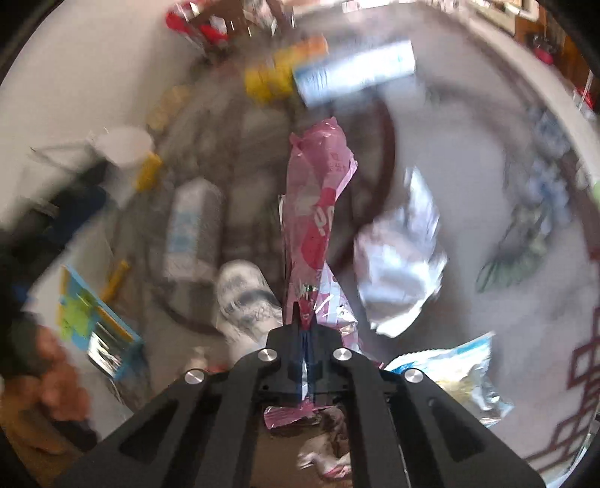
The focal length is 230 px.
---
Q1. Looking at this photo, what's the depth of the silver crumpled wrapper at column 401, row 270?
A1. around 4.6 in

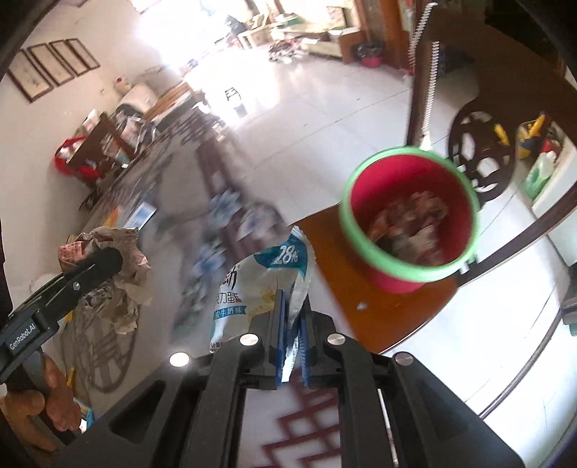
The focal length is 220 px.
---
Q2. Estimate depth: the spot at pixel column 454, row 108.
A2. around 44.7 in

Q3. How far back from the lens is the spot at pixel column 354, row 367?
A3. around 2.5 in

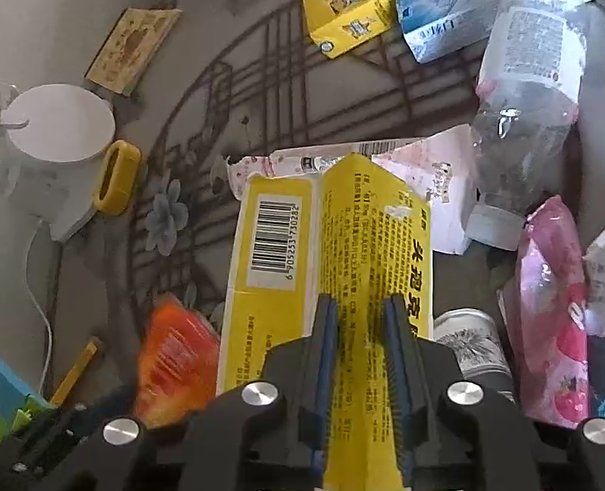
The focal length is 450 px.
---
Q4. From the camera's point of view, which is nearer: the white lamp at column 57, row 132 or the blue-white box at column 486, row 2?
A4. the blue-white box

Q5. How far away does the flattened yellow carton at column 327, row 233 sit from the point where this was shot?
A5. around 5.7 in

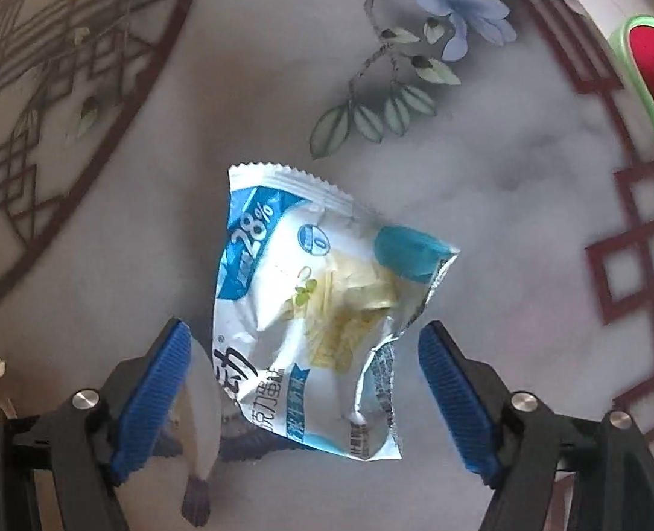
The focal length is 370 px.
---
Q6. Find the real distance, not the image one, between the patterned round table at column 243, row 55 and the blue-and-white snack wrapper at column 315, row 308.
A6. around 5.1 in

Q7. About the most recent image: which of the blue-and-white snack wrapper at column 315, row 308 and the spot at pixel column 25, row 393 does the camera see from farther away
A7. the spot at pixel column 25, row 393

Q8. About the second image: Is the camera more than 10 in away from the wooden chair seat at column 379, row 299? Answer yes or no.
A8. yes

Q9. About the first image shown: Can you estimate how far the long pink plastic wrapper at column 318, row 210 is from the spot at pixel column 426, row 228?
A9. around 2.5 in

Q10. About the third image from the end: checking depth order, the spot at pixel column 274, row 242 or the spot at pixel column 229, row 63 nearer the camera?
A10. the spot at pixel column 274, row 242

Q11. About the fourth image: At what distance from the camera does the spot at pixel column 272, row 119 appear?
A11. around 6.1 in

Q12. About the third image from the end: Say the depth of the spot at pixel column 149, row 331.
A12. around 11.1 in

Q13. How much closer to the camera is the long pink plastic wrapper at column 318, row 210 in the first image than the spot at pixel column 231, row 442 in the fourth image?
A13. 1.6 in

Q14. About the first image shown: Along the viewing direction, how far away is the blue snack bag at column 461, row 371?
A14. around 4.3 in

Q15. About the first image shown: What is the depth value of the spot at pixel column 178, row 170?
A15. around 13.8 in

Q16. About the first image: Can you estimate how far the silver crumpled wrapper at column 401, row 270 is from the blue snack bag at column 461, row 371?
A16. around 3.4 in

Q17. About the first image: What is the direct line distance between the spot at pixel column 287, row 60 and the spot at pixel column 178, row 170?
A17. around 10.2 in

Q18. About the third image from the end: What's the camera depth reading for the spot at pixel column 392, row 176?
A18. around 15.8 in

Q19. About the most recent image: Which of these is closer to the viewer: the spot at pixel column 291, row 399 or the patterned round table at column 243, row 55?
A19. the spot at pixel column 291, row 399

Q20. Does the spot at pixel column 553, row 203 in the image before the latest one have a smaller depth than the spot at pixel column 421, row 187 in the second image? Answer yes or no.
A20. yes

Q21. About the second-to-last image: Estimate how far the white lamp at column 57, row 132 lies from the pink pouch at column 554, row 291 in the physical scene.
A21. around 22.5 in

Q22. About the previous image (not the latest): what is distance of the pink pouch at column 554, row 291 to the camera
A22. around 7.3 in

